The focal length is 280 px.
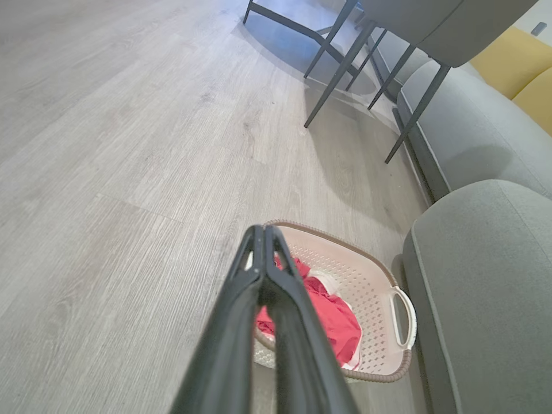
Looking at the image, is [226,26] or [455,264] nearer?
[455,264]

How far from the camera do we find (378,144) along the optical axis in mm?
1264

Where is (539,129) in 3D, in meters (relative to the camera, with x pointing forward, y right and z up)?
(1.143, 1.108, 0.328)

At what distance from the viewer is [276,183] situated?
81.8 centimetres

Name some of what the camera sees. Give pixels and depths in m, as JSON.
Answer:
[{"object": "basket", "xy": [364, 269], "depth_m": 0.571}]

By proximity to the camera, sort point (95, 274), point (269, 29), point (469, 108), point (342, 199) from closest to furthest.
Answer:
point (95, 274), point (342, 199), point (469, 108), point (269, 29)

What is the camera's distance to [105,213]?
0.56 metres

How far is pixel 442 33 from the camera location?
0.82 metres

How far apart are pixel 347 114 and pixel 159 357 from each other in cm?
124.2

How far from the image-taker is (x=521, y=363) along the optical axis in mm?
411

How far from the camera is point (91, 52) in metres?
0.85

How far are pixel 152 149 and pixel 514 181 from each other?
1.02 m

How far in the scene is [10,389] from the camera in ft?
1.14

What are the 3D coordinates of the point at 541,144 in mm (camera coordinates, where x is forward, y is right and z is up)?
(983, 961, 227)

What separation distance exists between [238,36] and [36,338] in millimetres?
1472

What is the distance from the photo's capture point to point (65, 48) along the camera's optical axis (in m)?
0.81

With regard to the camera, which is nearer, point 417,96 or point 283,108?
point 283,108

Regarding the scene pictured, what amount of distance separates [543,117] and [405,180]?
1022 mm
